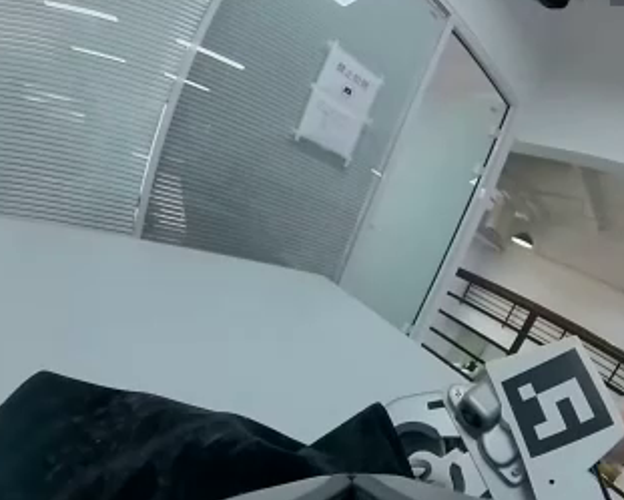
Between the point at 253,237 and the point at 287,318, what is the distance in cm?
90.6

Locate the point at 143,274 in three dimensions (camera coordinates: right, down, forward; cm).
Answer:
(-32.3, 3.5, 56.2)

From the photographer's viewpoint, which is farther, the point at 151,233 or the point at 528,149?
the point at 528,149

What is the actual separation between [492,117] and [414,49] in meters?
0.956

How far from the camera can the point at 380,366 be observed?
491mm

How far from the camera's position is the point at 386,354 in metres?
0.556

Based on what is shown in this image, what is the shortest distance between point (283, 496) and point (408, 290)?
2.192 metres

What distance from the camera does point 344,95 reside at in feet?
4.718

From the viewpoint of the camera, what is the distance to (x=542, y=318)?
5.625 ft

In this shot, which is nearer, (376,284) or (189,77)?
(189,77)

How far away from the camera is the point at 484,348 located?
229.2 cm

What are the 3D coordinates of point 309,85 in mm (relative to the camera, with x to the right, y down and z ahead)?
(-23, -741, 1352)

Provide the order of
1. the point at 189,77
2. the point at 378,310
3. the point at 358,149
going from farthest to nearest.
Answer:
the point at 378,310 > the point at 358,149 > the point at 189,77

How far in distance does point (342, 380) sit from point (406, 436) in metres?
0.220

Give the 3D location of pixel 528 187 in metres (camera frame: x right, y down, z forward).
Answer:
(3.244, -1.116, 4.045)

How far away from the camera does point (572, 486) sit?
0.093 metres

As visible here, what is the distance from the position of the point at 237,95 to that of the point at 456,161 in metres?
1.491

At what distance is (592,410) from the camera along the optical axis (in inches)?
4.31

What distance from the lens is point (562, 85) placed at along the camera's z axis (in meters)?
1.944

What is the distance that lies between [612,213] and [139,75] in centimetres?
496.5

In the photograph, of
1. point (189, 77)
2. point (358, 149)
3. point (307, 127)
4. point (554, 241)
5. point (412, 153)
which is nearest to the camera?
point (189, 77)

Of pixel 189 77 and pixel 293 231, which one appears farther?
pixel 293 231

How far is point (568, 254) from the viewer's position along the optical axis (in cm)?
400.3
